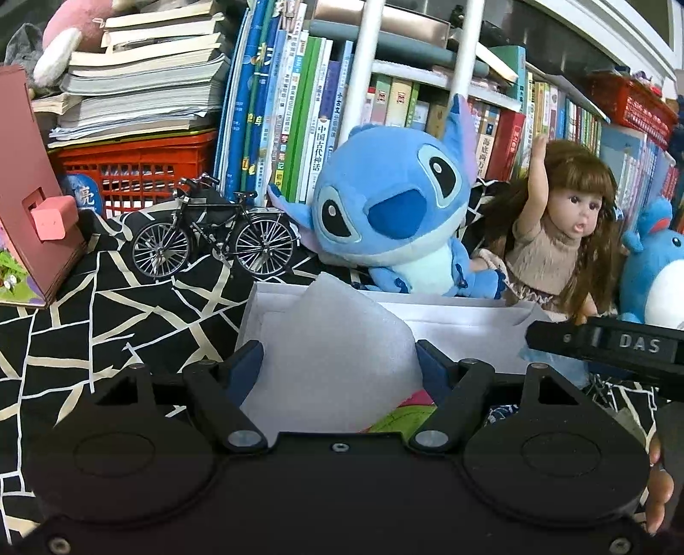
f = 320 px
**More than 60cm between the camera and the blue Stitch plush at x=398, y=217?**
Nope.

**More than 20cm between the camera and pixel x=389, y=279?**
Yep.

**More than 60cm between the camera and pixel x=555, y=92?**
Nope.

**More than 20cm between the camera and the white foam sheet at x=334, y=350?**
Nope.

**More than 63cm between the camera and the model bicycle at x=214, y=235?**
Nope.

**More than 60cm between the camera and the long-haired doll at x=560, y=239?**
Nope.

